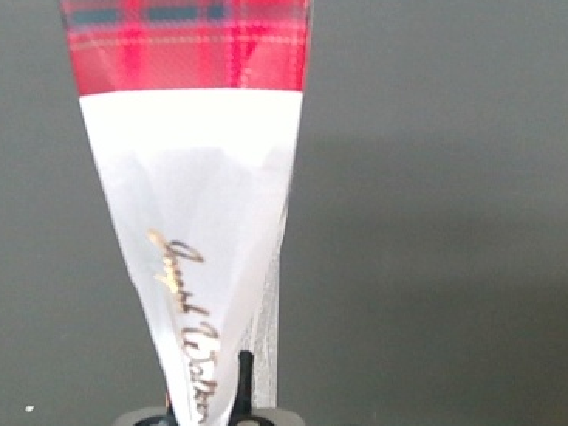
Prompt: Tell me if the box at (198, 208) is nearer to the camera than 20cm.
Response: Yes.

Prompt: From the viewpoint of this shot, is the spot at pixel (472, 336) under 30cm away?
Response: No.

Prompt: From the camera, how far is the spot at pixel (443, 161)?
Response: Seen from the camera, the spot at pixel (443, 161) lies at a depth of 53.0cm.

Prompt: Can you measure the spot at pixel (251, 53) to the box at (198, 208)?
Response: The spot at pixel (251, 53) and the box at (198, 208) are 3.1cm apart.

Prompt: What depth would a depth sensor at the camera report for the spot at pixel (274, 30)?
Response: The z-distance from the camera to the spot at pixel (274, 30) is 11.2cm.

